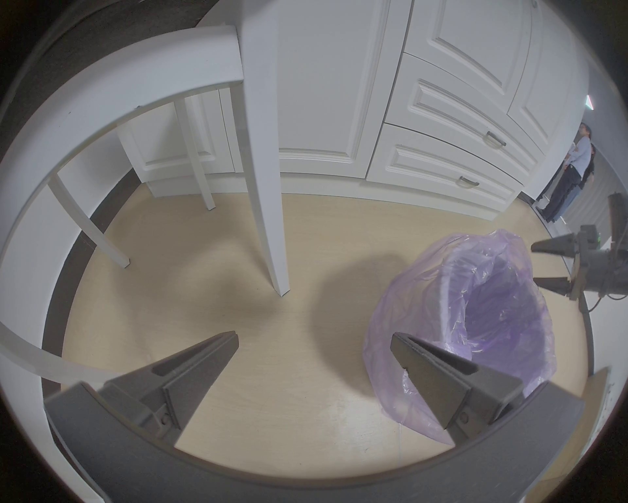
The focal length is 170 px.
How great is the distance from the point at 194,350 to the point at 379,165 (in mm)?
549

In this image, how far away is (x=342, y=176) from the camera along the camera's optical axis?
495 mm

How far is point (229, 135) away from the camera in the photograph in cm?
36.3

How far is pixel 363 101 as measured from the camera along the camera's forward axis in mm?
304

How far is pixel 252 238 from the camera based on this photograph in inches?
17.12

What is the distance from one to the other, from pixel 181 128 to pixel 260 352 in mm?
514

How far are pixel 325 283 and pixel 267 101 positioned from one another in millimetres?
343

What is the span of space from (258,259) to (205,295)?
15.0 centimetres

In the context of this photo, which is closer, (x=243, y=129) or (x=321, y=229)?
(x=243, y=129)

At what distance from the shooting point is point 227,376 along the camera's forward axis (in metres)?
0.251

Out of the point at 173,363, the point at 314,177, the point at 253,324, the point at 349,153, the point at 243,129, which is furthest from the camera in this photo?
the point at 314,177

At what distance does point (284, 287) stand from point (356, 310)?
16.1 centimetres

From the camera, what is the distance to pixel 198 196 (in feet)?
1.716

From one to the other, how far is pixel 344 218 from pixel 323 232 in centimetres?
9.1

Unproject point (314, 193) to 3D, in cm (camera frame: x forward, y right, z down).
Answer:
(55.5, 0.3, -19.8)

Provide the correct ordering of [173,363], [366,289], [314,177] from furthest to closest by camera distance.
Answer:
[314,177] → [366,289] → [173,363]

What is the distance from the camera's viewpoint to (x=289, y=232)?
0.457 metres

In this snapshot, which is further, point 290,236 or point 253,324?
point 290,236

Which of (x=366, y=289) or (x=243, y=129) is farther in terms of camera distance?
(x=366, y=289)

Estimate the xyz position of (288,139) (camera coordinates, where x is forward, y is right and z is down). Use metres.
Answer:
(0.390, -0.064, -0.293)

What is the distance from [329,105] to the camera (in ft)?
1.042

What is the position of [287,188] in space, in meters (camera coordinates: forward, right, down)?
(0.533, -0.085, -0.210)

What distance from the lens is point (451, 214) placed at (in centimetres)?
58.9
